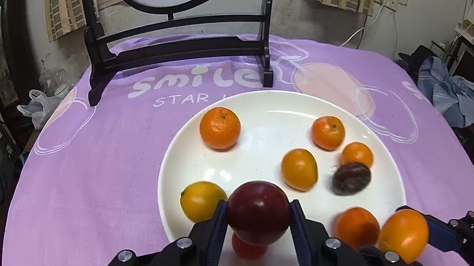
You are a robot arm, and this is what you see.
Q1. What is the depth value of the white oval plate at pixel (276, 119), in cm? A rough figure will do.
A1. 26 centimeters.

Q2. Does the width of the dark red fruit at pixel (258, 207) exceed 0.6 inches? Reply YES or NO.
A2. YES.

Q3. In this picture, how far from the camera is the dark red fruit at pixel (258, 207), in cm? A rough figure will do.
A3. 10 centimeters.

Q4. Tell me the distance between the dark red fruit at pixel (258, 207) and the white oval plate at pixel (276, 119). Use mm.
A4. 177 millimeters.

